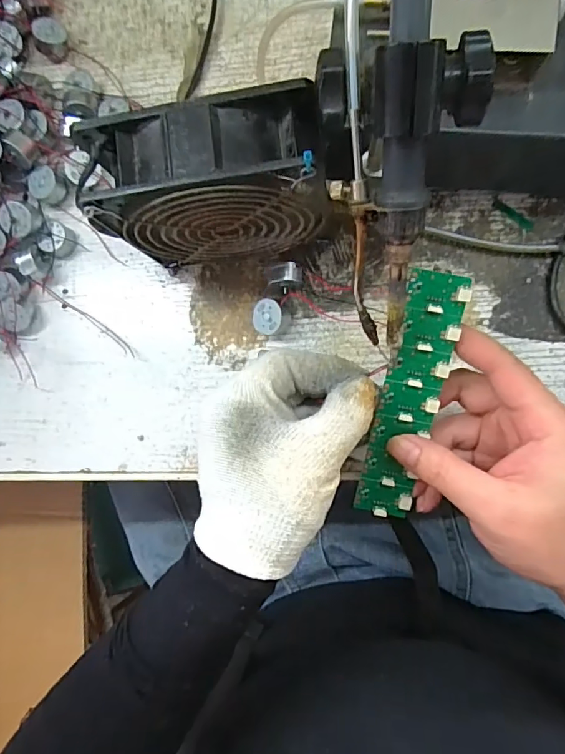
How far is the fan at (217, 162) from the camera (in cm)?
27.7
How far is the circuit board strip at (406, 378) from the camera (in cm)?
25.5
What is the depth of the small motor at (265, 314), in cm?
32.4
